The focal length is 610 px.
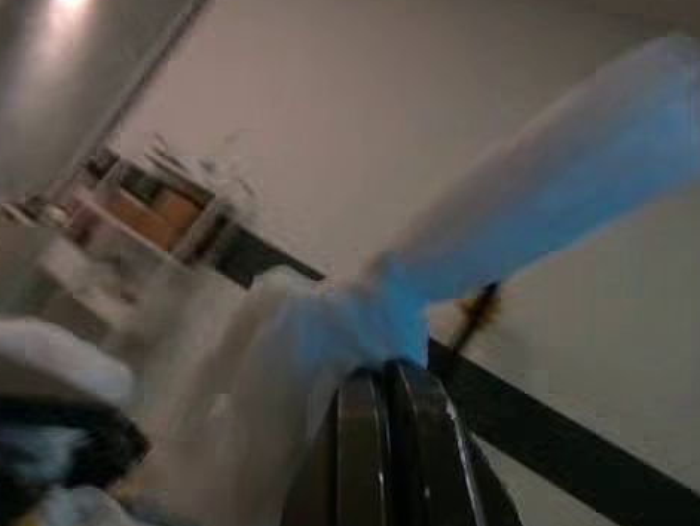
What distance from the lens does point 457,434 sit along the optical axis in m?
0.082

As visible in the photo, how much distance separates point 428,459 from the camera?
0.076 meters

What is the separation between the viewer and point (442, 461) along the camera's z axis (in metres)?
0.076

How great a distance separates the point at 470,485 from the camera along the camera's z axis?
74mm

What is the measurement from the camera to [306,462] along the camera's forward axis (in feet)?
0.271

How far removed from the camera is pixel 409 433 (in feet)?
0.269

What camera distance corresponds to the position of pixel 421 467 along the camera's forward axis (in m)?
0.076
